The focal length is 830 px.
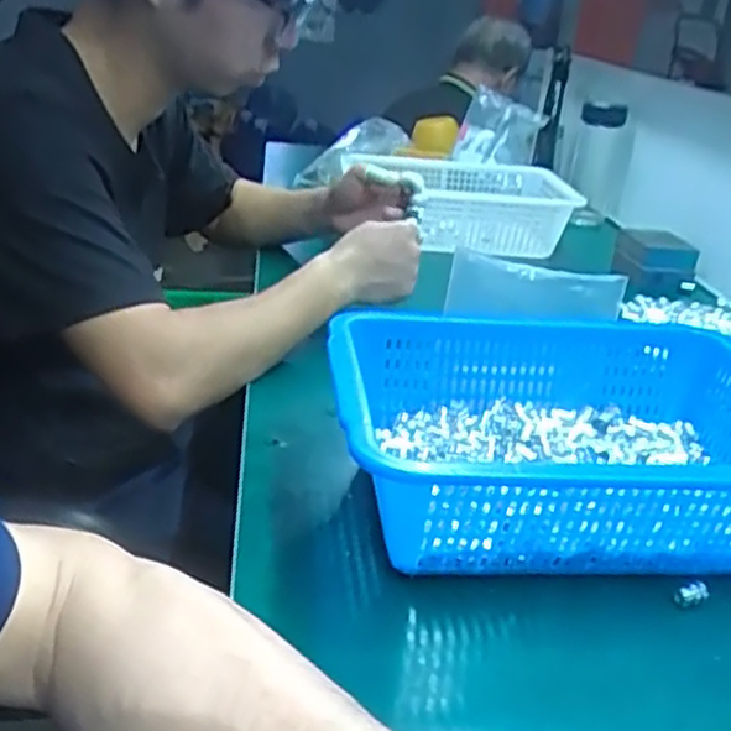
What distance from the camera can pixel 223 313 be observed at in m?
0.70

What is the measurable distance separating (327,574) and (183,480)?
16.81 inches

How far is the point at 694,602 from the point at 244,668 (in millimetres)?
289

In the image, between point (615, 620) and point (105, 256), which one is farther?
point (105, 256)

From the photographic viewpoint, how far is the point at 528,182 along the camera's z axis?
1.30 metres

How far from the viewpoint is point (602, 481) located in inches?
16.29

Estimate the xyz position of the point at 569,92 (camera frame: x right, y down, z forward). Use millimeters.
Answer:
(345, -459, 1454)

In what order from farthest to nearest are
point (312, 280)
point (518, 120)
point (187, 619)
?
point (518, 120) → point (312, 280) → point (187, 619)

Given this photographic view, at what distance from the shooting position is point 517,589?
0.48m

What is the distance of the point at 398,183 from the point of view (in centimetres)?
91.2

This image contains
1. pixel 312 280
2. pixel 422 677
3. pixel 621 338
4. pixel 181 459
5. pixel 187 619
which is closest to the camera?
pixel 187 619

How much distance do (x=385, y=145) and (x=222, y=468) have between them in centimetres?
80.4

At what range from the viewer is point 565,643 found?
0.45 m

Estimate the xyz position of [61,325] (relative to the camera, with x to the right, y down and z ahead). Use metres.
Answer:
(-0.238, -0.030, 0.660)

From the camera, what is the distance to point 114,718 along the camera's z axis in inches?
12.59

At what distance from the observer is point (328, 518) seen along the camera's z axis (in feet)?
1.77

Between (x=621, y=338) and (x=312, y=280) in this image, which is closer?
(x=621, y=338)

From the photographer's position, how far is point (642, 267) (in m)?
1.08

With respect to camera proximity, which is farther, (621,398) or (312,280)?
(312,280)

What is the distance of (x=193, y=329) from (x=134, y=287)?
56 millimetres

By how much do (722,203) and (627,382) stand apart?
2.137 ft

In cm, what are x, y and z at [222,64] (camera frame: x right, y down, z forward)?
(-12.0, -25.1, 72.6)

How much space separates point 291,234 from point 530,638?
67.7cm
